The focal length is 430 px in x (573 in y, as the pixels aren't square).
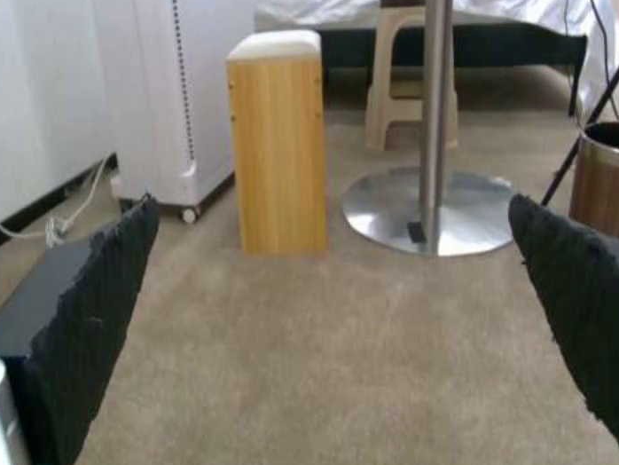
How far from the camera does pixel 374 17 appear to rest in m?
2.158

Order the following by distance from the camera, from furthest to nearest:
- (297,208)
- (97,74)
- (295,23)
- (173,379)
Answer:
(295,23)
(97,74)
(297,208)
(173,379)

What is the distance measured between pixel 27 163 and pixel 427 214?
4.315 ft

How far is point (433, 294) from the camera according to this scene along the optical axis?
39.37 inches

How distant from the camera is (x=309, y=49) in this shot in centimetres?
104.8

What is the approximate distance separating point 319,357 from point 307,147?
1.366ft

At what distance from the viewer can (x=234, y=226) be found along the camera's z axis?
4.374 ft

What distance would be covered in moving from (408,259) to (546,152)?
924 mm

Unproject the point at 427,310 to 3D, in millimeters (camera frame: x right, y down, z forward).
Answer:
(259, 126, 955)

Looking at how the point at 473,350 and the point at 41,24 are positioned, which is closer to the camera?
the point at 473,350

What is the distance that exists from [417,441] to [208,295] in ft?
1.844

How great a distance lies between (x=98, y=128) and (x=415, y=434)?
1.567 meters

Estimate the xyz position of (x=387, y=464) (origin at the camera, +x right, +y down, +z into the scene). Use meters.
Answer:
(0.119, 0.265, 0.668)

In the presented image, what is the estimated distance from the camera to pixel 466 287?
3.334 feet

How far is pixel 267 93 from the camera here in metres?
1.054

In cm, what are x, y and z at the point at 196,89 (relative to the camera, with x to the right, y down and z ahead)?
(-34.6, -33.0, 129.4)

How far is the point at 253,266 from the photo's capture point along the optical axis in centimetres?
114.7

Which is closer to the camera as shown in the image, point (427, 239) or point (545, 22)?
point (427, 239)

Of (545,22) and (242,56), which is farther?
(545,22)

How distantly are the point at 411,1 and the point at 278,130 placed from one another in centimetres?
95.2

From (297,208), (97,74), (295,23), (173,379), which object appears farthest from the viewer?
(295,23)

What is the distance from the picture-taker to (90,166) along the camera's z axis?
5.583 ft

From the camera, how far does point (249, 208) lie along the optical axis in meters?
1.156
